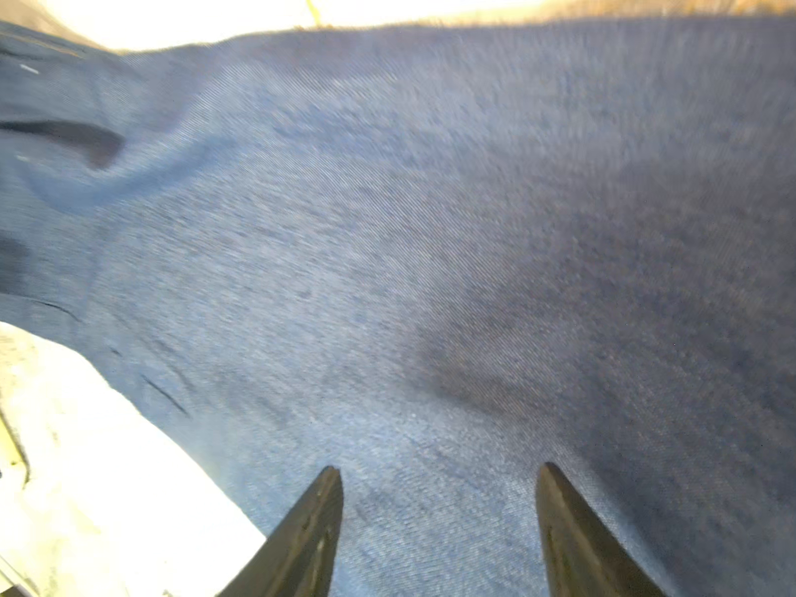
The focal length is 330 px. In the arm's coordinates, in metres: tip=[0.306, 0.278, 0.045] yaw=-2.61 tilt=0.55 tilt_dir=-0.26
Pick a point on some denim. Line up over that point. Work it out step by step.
Denim: pixel (431, 259)
Where the gripper would land: (477, 432)
Gap right in the picture ≈ -0.017 m
Gap up in the picture ≈ 0.060 m
Picture right, in the arm's axes = (cos(yaw), sin(yaw)) = (cos(-2.61), sin(-2.61)) = (-0.862, -0.507)
Picture up, in the arm's axes = (-sin(yaw), cos(yaw)) = (0.507, -0.862)
Move = gap right × picture right + gap up × picture up = -0.017 × (-0.862, -0.507) + 0.060 × (0.507, -0.862) = (0.045, -0.043) m
Goal = tip + move = (0.306, 0.278) + (0.045, -0.043) = (0.351, 0.235) m
Distance to move = √(0.045² + (-0.043)²) = 0.062 m
Lined up before moving (within 0.02 m)? 0.062 ≥ 0.02, so no
